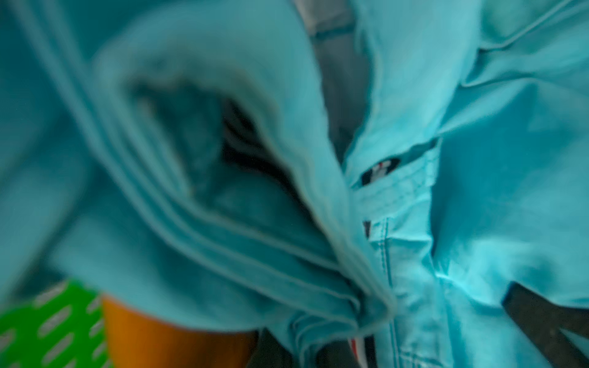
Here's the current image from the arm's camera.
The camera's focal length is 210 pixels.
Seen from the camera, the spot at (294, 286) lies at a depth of 0.067 m.
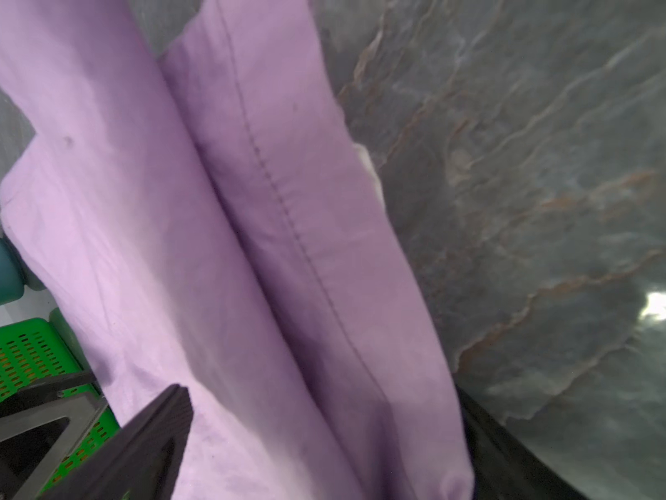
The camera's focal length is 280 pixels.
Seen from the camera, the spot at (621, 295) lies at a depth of 0.071 m.
